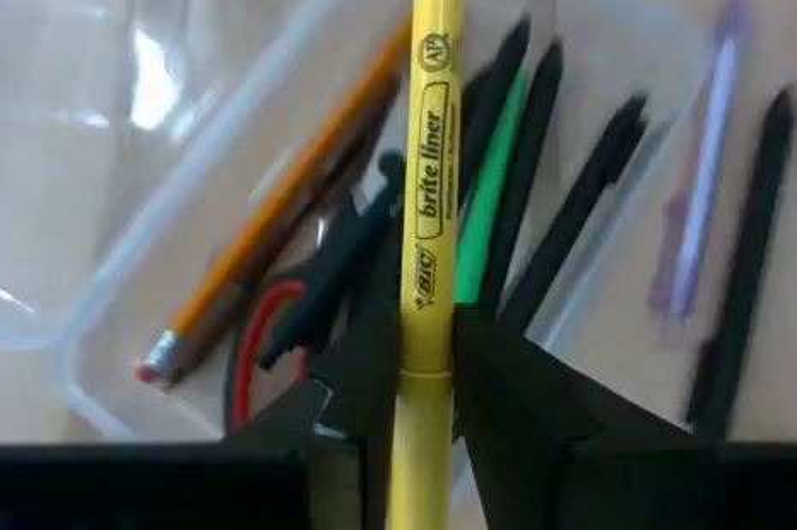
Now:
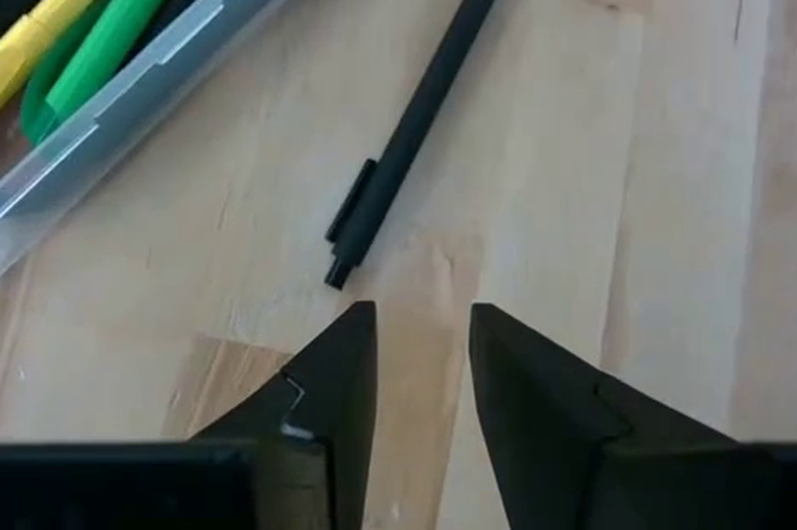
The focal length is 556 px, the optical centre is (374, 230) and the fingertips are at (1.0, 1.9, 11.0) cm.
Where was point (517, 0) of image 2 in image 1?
[793, 179]
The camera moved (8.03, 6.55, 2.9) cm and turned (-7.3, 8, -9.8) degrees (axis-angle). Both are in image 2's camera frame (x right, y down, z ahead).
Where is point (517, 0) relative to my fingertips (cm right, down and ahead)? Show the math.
Same point in image 1: (793, 179)
Lens distortion: small
With the camera's turn undone = (793, 179) rotated by (7.3, -8, 9.8) degrees = (694, 175)
Shift in x = 694 - 517 = 177 px
Pixels from centre = 694 - 374 = 320 px
Depth = (focal length × move right - pixels from centre × move ahead) / shift = (556 × 8.03 - 320 × 2.9) / 177 = (4464.68 - 928) / 177 = 3536.68 / 177 = 20.0 cm
Right of the camera = (x - centre x) × depth / focal length = (517 - 374) × 20.0 / 556 = 5.1 cm
Down from the camera = (y - centre y) × depth / focal length = (0 - 230) × 20.0 / 556 = -8.3 cm
From the fingertips = (right, down, depth) - fingertips = (5.1, -8.3, 20.0) - (1.0, 1.9, 11.0) = (4.1, -10.2, 9.0) cm
If I closed now, would that point be between the fingertips? no
